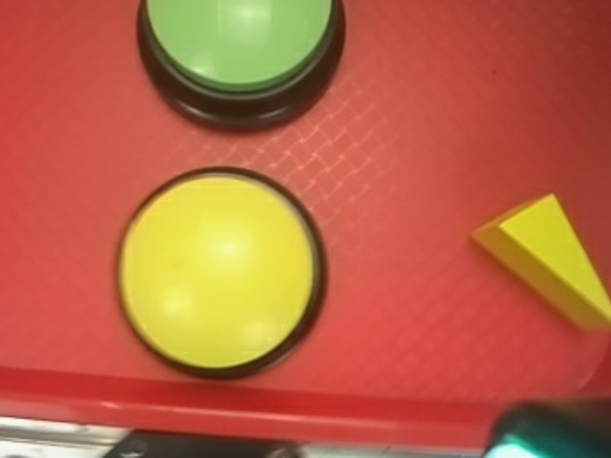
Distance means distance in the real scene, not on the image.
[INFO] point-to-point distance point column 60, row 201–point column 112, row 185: 0.024 meters
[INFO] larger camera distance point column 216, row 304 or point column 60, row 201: Point column 60, row 201
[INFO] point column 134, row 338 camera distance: 0.240 meters
